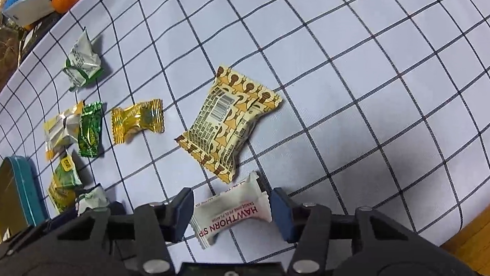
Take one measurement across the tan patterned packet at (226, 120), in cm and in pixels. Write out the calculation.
Physical size ≈ 7.3 cm
Edges: (199, 164), (253, 80)
Size in the image = √((253 - 199)² + (164 - 80)²) = 100 px
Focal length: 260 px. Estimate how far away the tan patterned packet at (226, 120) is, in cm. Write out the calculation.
Depth = focal length × physical size / size in the image = 260 × 7.3 / 100 = 19.0 cm
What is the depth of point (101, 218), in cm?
7.9
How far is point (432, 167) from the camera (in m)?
0.139
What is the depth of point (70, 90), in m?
0.255
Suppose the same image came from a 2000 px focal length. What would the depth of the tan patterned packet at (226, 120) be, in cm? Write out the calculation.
Depth = focal length × physical size / size in the image = 2000 × 7.3 / 100 = 146.0 cm
